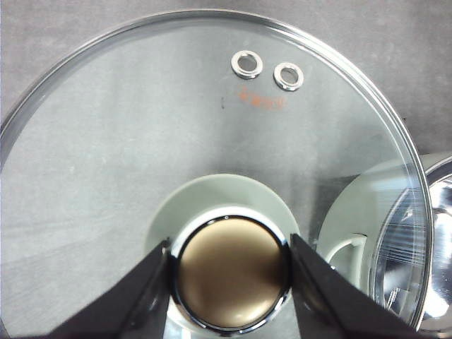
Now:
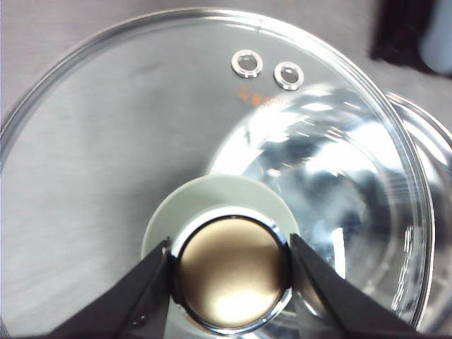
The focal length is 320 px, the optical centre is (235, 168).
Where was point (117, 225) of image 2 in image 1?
hidden
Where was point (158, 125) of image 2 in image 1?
[304, 138]
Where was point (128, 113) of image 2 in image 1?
[281, 120]
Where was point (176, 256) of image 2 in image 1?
on the gripper
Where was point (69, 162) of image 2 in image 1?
[219, 148]
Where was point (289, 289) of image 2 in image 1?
on the gripper
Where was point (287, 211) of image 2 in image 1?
moved
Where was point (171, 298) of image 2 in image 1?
on the gripper
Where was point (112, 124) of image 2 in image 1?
[264, 126]
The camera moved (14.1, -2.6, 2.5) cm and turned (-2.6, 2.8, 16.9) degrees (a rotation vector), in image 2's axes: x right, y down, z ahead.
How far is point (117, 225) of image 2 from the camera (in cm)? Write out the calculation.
Match in image 1: hidden, so can't triangulate
Depth by eye ≈ 36.5 cm
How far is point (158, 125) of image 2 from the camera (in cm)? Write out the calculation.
Match in image 1: (304, 138)
Lens distortion: small
Corrected for the turn = (304, 138) rotated by (2.6, -2.8, -16.9) degrees = (275, 107)
Parallax in x = 275 - 158 = 117 px
Pixels from centre = 275 - 235 = 40 px
Depth = (focal length × move right - pixels from centre × move ahead) / parallax = (320 × 14.1 - 40 × 2.5) / 117 = (4512 - 100) / 117 = 4412 / 117 = 37.7 cm
